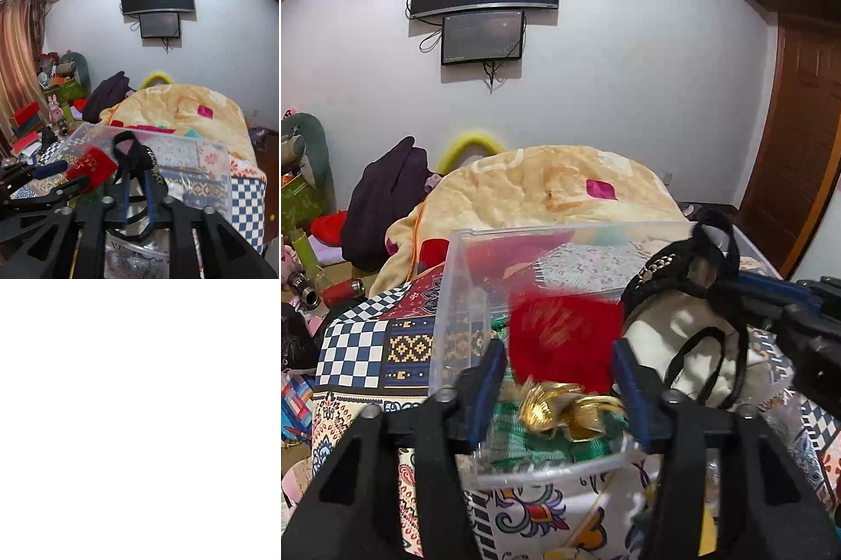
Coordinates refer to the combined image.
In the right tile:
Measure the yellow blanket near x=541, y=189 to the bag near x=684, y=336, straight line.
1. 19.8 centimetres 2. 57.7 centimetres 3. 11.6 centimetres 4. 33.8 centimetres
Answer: 2.
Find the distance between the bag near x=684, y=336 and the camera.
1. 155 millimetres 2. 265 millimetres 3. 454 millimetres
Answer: 1.
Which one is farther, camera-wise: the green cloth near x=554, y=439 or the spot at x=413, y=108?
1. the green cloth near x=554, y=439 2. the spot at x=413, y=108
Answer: 2.
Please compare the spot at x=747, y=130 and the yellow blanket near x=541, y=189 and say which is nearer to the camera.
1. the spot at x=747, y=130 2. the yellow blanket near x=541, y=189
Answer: 2.
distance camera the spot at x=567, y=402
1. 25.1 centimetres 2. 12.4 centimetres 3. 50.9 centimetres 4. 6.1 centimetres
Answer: 2.
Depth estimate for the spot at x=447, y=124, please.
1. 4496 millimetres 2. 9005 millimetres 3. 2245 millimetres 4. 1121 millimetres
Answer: 4.
